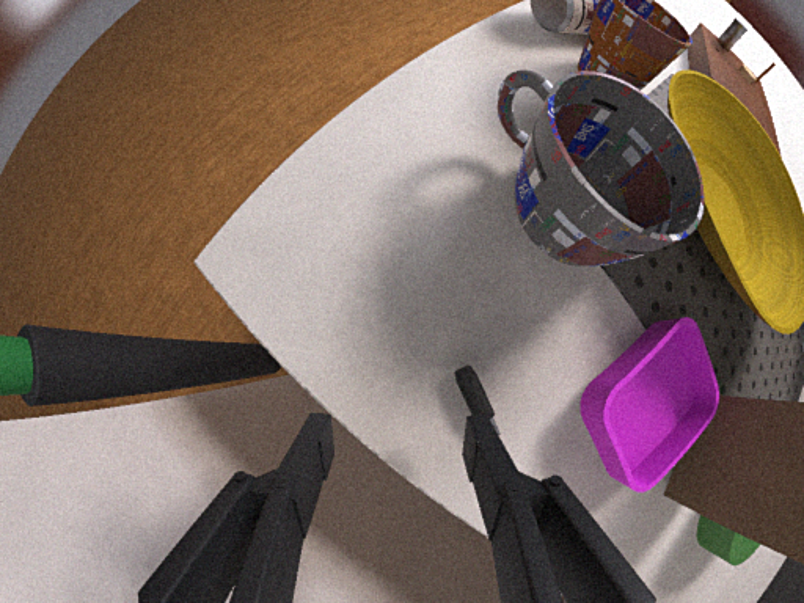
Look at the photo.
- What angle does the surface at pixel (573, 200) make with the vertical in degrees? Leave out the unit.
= 1
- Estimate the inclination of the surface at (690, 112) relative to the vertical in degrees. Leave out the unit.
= 49
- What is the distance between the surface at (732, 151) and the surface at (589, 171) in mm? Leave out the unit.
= 208
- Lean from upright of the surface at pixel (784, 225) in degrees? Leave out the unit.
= 47
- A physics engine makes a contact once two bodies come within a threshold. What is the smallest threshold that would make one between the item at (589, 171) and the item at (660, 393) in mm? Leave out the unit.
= 54
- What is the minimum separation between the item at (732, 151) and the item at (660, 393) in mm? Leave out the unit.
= 39
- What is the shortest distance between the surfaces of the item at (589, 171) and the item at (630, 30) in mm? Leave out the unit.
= 80
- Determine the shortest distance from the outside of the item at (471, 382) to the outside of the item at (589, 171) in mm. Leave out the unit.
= 80
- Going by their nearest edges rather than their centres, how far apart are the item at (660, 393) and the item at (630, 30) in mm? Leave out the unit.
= 190
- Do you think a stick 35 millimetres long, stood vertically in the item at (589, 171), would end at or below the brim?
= Yes.
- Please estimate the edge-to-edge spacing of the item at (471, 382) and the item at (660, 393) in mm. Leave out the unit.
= 56
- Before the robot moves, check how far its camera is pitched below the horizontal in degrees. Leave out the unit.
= 82
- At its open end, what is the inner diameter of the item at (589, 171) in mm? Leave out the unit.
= 91
